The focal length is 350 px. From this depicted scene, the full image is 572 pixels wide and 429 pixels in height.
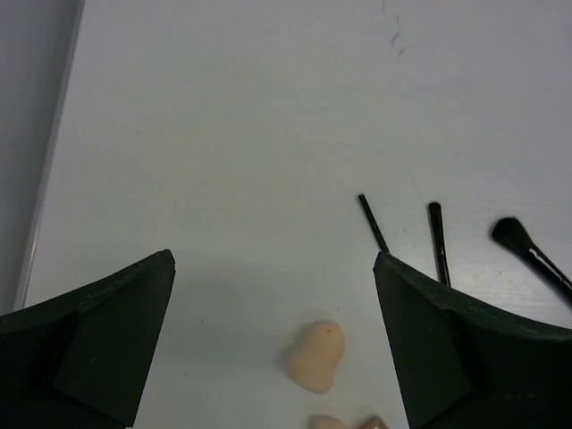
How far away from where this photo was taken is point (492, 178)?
0.32 metres

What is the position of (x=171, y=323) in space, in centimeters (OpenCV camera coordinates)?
(-10.9, 10.0, 32.1)

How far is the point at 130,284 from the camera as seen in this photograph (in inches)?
4.35

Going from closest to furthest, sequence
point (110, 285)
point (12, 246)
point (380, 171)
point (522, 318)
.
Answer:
point (522, 318), point (110, 285), point (380, 171), point (12, 246)

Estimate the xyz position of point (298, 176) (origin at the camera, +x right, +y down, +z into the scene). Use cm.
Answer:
(0.8, -3.7, 33.6)

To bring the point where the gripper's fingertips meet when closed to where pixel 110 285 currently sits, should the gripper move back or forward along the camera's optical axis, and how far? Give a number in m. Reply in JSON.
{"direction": "back", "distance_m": 0.046}

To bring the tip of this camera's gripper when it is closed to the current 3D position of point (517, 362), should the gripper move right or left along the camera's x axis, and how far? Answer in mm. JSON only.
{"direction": "right", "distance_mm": 44}

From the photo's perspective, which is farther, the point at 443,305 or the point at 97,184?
the point at 97,184

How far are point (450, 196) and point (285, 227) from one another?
0.505ft

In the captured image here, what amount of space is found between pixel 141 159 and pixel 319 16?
239mm

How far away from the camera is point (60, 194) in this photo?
14.07 inches

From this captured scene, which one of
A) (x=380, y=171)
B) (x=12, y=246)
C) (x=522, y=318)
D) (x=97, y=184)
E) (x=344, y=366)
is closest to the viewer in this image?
(x=522, y=318)

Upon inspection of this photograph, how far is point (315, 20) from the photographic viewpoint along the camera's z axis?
368mm

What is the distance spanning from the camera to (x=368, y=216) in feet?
1.05

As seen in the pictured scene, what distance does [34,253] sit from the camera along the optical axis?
348 millimetres

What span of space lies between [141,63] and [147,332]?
0.35 metres

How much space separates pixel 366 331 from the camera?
0.994ft

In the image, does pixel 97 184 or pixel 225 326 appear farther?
pixel 97 184

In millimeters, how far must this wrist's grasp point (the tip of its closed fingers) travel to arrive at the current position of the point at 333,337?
161

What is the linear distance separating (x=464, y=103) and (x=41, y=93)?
0.52 meters

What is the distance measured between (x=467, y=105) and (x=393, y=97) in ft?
0.23

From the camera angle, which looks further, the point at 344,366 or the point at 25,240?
the point at 25,240

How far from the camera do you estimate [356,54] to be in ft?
1.17

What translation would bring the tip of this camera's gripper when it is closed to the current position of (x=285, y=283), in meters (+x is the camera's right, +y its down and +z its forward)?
(0.003, 0.044, 0.169)

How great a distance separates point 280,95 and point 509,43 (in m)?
0.23

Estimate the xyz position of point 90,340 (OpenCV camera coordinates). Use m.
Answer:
(-0.051, 0.032, 0.088)

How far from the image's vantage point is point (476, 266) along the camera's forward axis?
0.30 m
